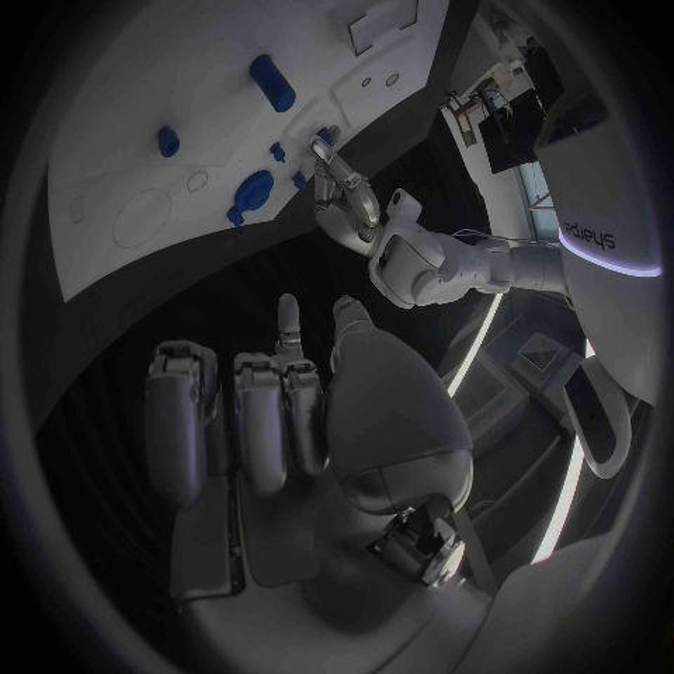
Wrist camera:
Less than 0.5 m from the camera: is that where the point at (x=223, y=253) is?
Yes.
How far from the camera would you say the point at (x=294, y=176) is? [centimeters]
27.9 cm.
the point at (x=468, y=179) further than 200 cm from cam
No.
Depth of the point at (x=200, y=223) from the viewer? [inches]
7.7 in.
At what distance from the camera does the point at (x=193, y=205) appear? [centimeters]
15.8 cm.
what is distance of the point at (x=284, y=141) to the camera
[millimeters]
183 mm.
